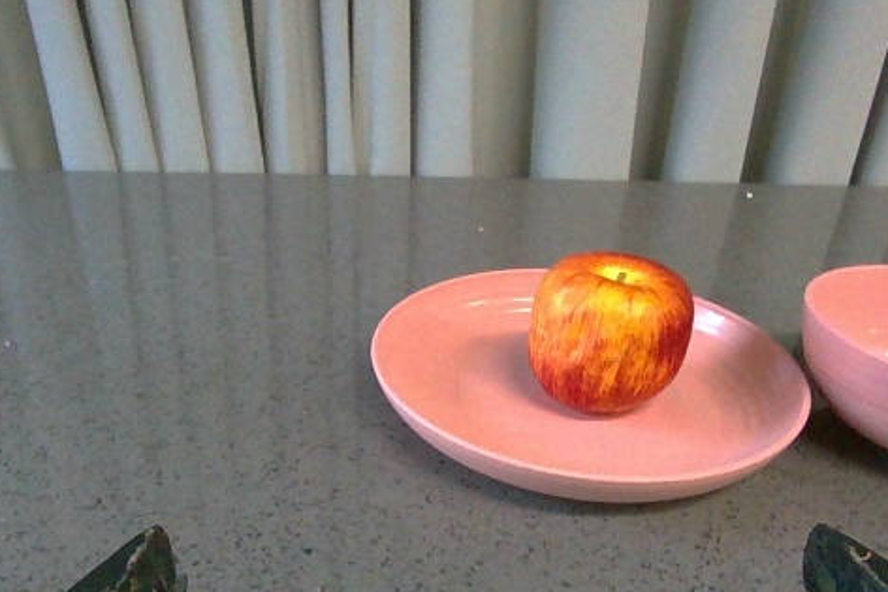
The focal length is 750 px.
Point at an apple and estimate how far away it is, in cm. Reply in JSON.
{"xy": [610, 333], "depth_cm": 30.0}
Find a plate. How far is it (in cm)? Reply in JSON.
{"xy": [456, 371], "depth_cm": 36.9}
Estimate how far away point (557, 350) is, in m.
0.32
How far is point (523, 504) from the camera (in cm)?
29.1
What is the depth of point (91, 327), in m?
0.42
